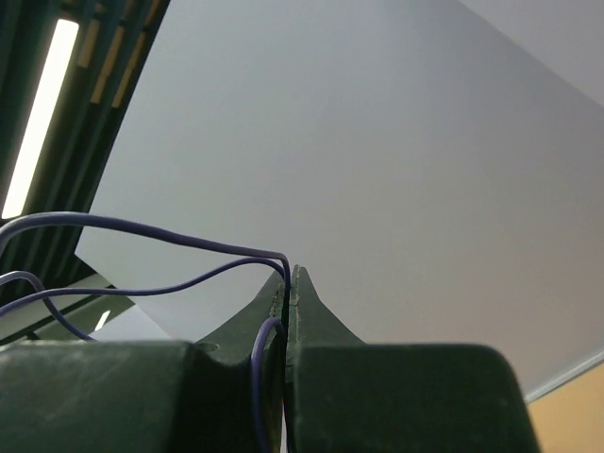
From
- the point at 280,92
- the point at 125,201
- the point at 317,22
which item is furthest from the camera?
the point at 125,201

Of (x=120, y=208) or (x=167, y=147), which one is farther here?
(x=120, y=208)

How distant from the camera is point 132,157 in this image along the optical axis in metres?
1.048

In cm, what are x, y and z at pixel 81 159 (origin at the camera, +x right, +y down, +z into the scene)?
(-187.1, -58.4, 310.8)

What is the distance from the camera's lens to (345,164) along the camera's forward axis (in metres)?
0.834

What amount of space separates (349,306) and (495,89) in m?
0.575

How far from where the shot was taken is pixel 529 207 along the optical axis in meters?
0.727

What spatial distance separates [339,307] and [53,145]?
3.009 meters

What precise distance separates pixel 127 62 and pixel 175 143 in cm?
239.0

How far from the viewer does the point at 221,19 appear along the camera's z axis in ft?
2.728

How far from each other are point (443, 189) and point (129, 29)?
117.84 inches

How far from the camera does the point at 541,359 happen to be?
808 mm

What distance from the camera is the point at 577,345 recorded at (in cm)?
77.3

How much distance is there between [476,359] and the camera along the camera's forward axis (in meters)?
0.033

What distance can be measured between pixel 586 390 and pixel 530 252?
0.920ft

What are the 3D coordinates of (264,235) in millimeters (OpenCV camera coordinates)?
(-101, 16, 967)

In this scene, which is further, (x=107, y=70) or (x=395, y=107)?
(x=107, y=70)

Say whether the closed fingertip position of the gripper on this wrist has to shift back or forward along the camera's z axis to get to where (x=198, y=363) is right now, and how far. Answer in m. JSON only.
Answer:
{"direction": "back", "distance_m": 0.114}

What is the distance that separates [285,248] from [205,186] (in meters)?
0.271

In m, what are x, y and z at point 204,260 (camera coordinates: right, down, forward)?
(-0.276, 0.087, 1.032)

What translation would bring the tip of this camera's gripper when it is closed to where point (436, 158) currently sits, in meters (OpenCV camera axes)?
(0.277, -0.165, 0.612)

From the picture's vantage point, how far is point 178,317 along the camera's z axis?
1.152 metres

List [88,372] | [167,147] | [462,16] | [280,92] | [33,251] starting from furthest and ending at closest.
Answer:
[33,251]
[167,147]
[280,92]
[462,16]
[88,372]

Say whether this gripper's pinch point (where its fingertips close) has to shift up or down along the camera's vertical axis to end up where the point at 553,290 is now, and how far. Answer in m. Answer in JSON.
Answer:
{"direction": "down", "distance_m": 0.106}

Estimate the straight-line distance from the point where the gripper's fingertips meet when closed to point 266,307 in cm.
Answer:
4.7

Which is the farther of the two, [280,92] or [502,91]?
[280,92]

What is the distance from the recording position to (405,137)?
0.771m
